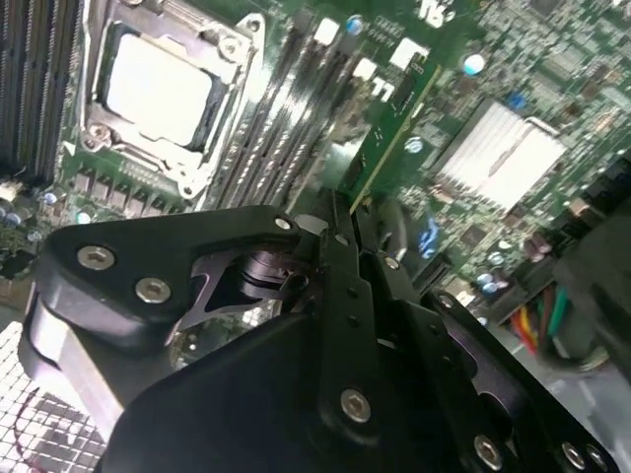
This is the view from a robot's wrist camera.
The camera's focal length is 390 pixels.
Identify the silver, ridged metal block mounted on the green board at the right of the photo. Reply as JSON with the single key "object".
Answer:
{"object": "heat sink"}
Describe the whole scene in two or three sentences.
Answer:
A black robotic gripper with visible screws reaches over a green circuit board crowded with electronic components. The board has a processor socket with a metal frame, long slots beside it and a silver heat sink. Some coloured wires show at the right, and a pale grid surface is visible at the lower left.
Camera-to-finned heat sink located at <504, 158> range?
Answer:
18.3 cm
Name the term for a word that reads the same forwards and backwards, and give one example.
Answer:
Palindrome, such as "level"
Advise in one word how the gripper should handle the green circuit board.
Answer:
Gently
